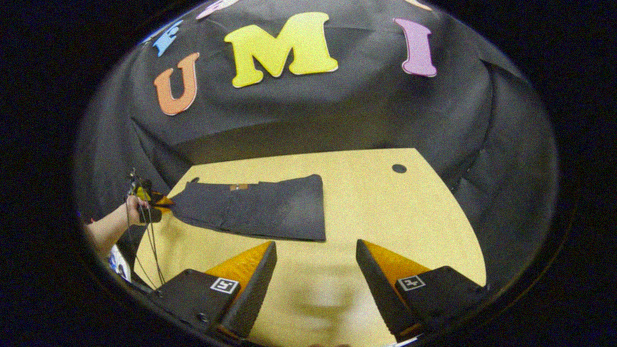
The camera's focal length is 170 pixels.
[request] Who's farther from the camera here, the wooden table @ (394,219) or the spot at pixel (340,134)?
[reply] The spot at pixel (340,134)
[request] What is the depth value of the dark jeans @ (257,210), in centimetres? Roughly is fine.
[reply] 40 centimetres
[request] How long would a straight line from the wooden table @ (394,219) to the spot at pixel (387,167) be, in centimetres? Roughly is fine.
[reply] 22 centimetres
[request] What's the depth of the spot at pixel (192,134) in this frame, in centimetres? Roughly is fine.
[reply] 60 centimetres
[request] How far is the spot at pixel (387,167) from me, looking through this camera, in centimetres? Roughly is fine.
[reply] 48 centimetres
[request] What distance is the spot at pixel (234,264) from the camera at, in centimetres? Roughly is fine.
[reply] 10 centimetres
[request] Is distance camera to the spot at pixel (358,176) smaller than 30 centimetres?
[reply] No
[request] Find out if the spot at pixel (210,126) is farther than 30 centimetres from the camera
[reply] Yes
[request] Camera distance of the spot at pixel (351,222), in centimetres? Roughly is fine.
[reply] 35 centimetres
